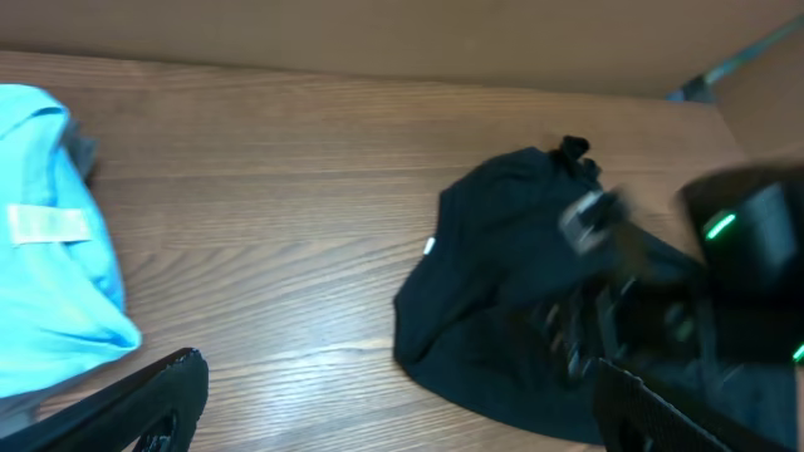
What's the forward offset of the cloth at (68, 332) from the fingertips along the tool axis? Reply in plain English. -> For the fingertips to be even with the cloth at (68, 332), the arm must advance 15.0 cm.
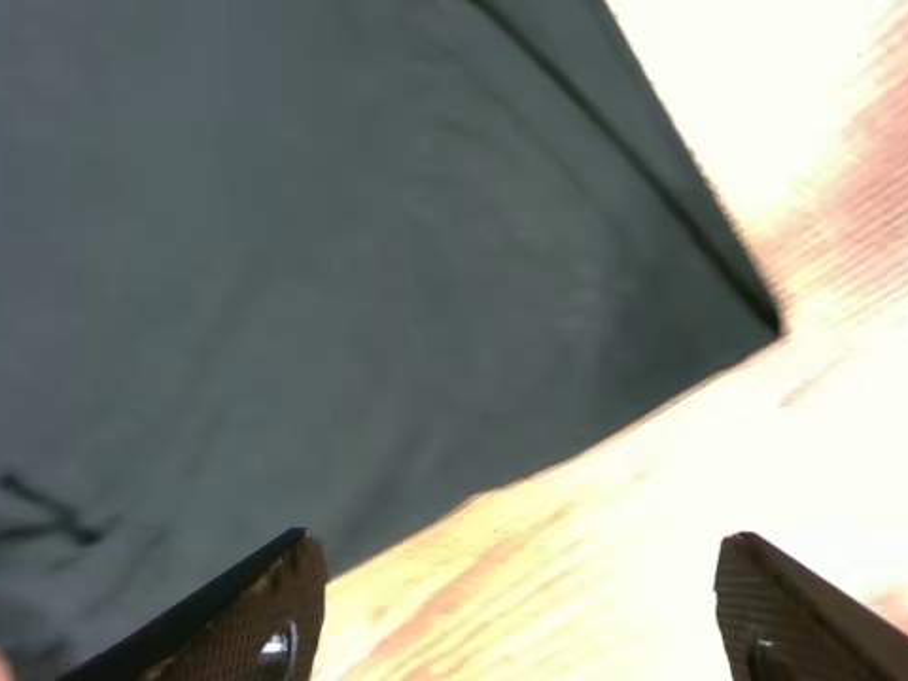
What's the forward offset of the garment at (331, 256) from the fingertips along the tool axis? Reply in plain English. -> For the fingertips to be even with the garment at (331, 256), the arm must advance 16.2 cm.
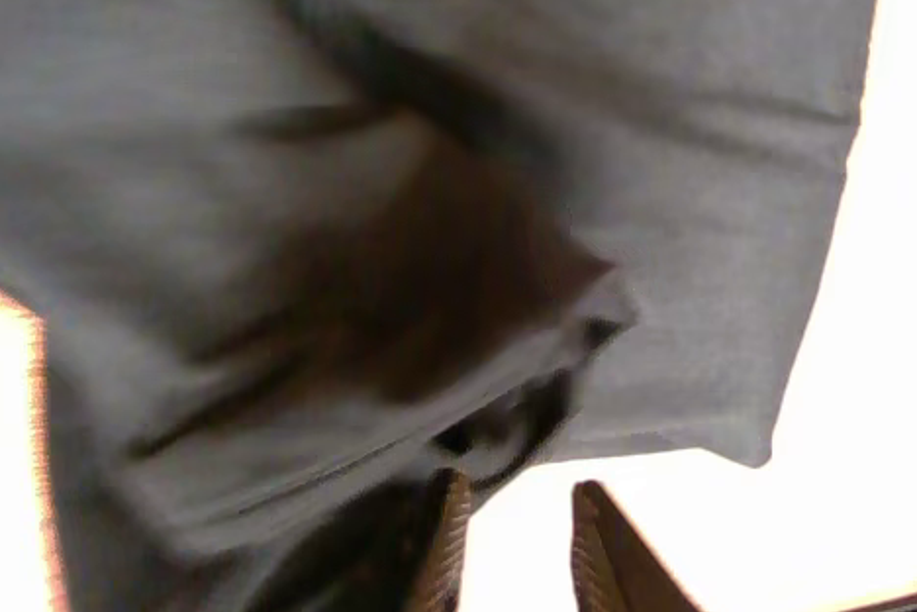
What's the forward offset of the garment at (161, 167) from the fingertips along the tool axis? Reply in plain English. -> For the fingertips to be even with the garment at (161, 167), the arm must advance 11.9 cm.
